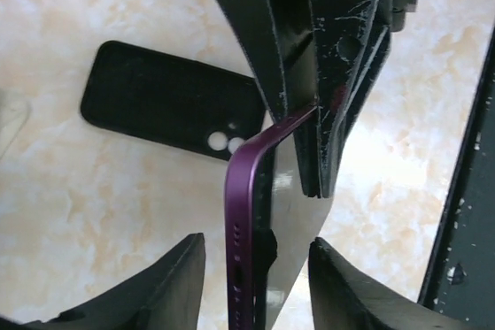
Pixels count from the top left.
fingers to the case at [163, 97] how far 222 millimetres
